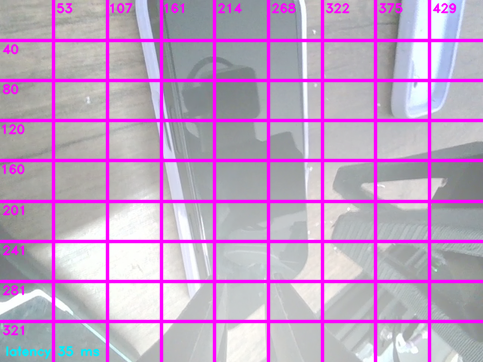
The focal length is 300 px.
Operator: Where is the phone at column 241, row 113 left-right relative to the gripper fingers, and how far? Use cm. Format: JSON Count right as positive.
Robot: {"right_cm": -0.2}
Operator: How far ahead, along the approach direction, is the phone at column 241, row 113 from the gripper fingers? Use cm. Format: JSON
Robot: {"estimate_cm": 5.3}
